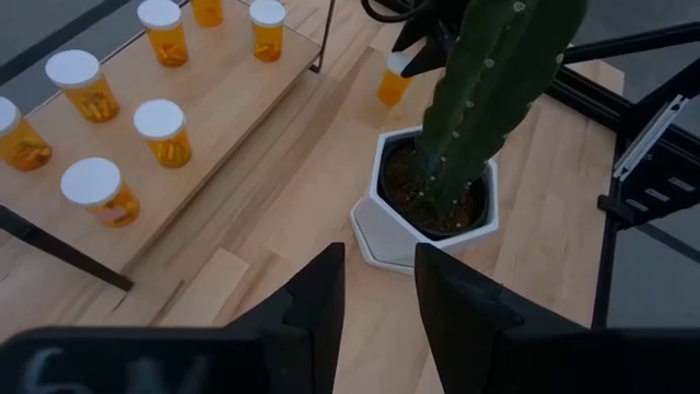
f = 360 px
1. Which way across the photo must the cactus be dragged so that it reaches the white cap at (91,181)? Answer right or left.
left
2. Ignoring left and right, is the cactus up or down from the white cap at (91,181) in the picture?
up
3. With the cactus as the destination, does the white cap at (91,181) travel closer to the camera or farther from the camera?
closer
